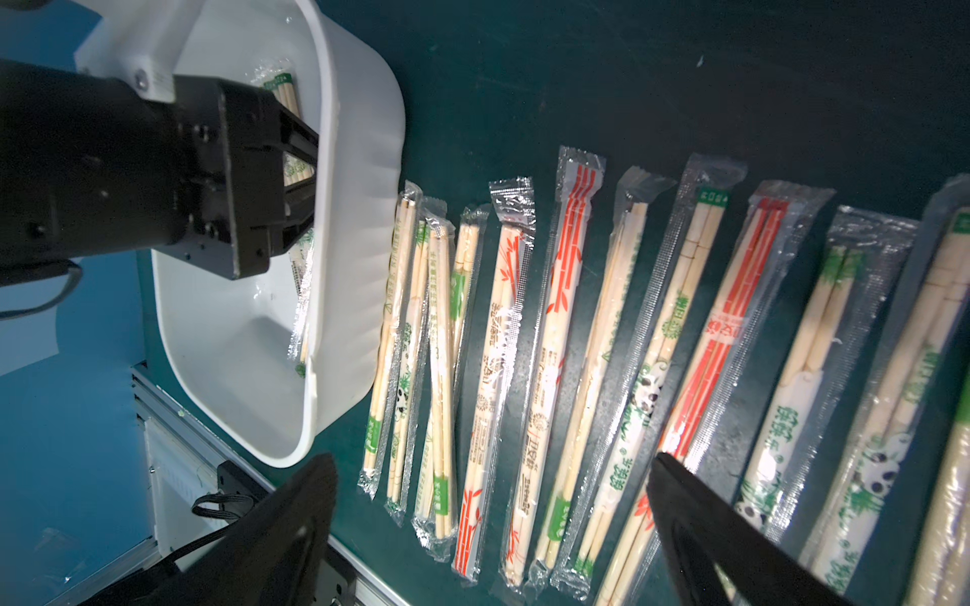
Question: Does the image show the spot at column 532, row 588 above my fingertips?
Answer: no

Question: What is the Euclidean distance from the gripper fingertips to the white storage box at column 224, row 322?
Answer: 0.269m

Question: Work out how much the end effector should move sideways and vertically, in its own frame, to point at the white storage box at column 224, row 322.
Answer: left 0.206m, down 0.054m

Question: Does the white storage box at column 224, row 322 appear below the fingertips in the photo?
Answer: no

